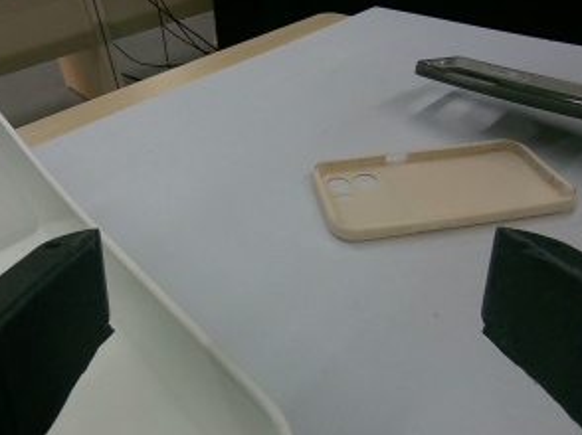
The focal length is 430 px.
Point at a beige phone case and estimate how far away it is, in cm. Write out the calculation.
Location: (444, 188)
Opposite edges: (320, 203), (556, 174)
Span in the image = √((556 − 320)² + (203 − 174)²) = 238 px
True span ≈ 17.3 cm
Depth = focal length × true span / span in the image = 430 × 17.3 / 238 = 31.3 cm
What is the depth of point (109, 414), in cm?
20.1
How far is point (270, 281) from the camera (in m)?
0.26
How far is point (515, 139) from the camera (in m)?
0.36
